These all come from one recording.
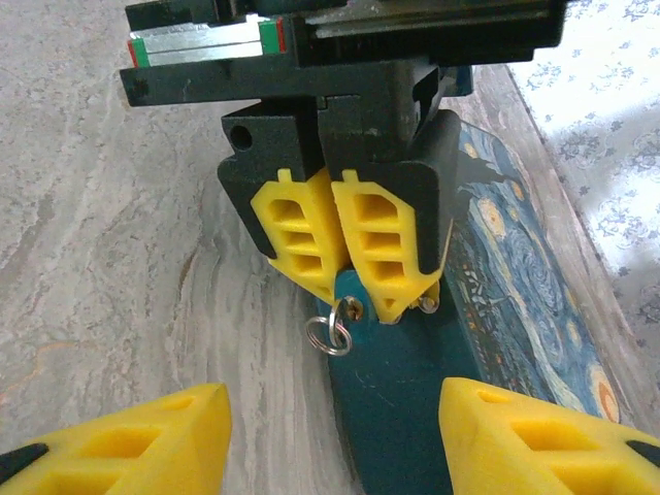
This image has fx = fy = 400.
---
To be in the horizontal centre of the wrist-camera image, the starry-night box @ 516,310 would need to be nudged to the left.
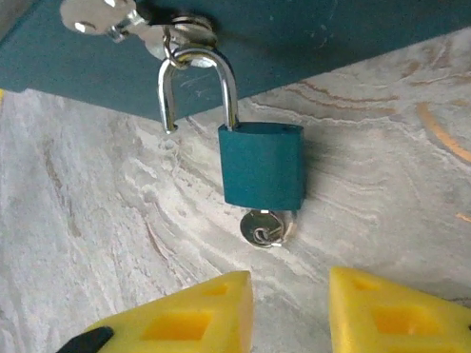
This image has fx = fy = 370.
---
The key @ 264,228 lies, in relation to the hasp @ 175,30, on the right side of it in the image.
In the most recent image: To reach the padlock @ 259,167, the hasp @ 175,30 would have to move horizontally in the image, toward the right.
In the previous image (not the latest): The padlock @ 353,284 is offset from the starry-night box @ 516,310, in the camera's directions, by 2.9 inches to the left, 0.6 inches up and 1.9 inches back.
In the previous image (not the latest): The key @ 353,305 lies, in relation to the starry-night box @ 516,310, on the left side of it in the image.
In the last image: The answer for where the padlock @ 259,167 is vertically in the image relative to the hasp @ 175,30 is down.
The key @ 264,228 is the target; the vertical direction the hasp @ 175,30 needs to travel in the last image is down.
